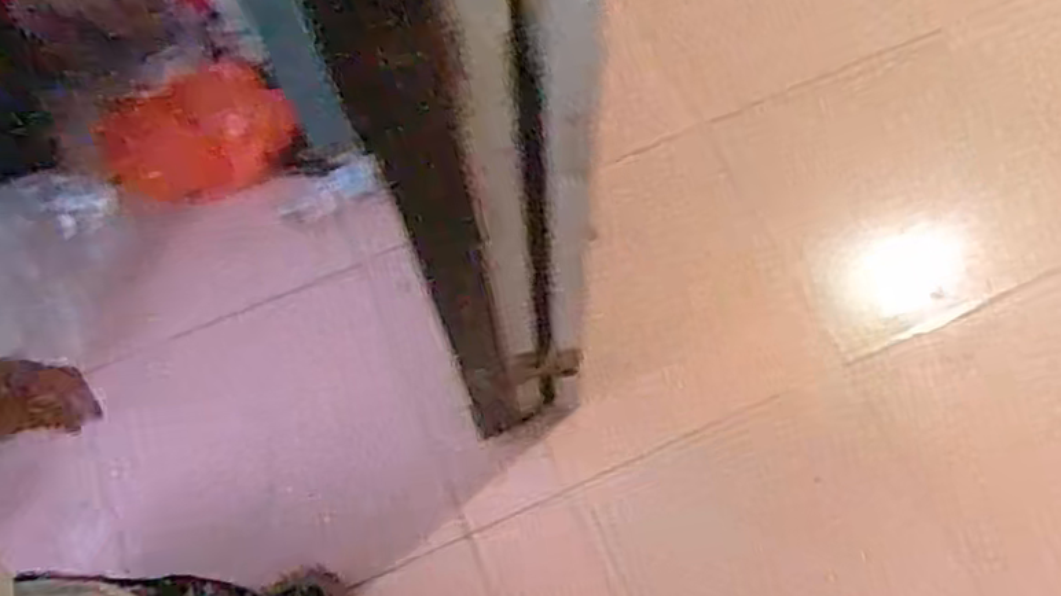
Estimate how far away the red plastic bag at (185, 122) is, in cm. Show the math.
Opposite edges: (103, 171), (290, 103)
True span ≈ 35.0 cm
Span in the image = √((290 - 103)² + (171 - 103)²) = 199 px
Focal length ≈ 910 px
Depth = focal length × true span / span in the image = 910 × 35.0 / 199 = 160.1 cm
